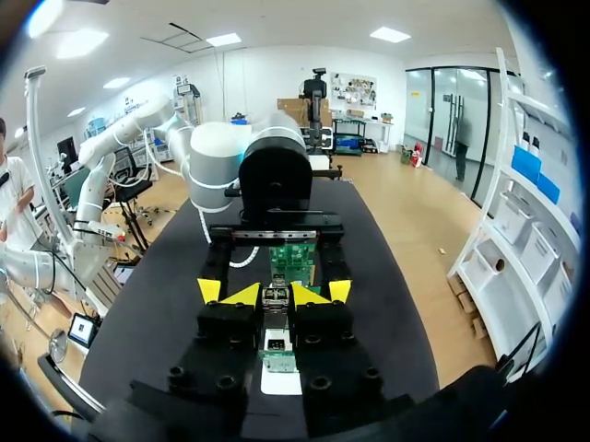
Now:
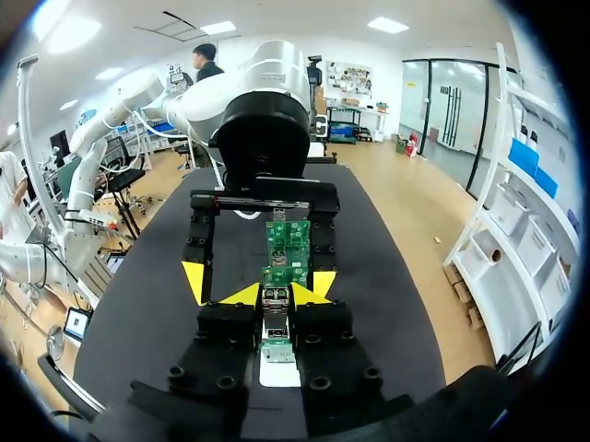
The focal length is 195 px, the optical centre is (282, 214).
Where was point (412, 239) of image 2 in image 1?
[417, 251]
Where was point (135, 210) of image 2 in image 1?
[142, 220]
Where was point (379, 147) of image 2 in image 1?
[384, 159]
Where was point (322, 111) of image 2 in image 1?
[327, 124]
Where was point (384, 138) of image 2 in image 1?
[389, 149]
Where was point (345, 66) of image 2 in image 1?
[349, 78]
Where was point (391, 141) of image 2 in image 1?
[396, 152]
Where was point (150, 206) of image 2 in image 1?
[157, 217]
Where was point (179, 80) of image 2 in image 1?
[186, 92]
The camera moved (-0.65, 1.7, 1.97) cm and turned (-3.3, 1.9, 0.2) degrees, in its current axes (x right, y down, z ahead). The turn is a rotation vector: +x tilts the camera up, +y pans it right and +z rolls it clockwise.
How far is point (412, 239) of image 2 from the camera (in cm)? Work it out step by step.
In image 1: (417, 251)
Lens distortion: too large to triangulate
Depth by eye ≈ 140.8 cm
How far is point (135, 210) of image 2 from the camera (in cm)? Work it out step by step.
In image 1: (142, 220)
Lens distortion: too large to triangulate
Depth by eye ≈ 195.8 cm
